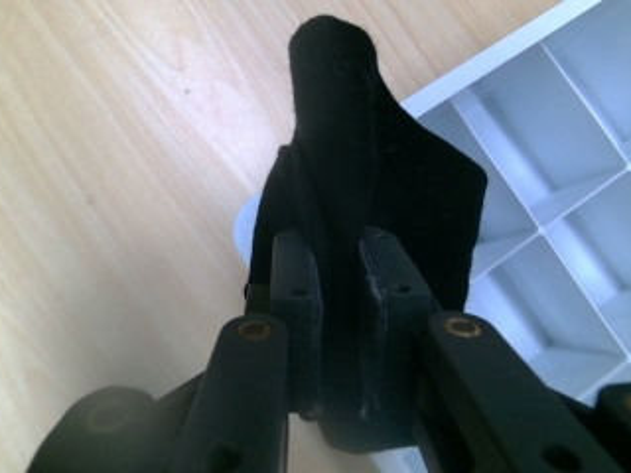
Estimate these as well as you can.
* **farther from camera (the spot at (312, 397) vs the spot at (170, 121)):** spot at (170, 121)
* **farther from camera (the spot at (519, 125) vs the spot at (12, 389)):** spot at (519, 125)
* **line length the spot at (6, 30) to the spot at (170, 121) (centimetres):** 11
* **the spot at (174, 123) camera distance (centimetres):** 25
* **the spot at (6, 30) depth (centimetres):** 24
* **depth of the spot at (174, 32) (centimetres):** 26
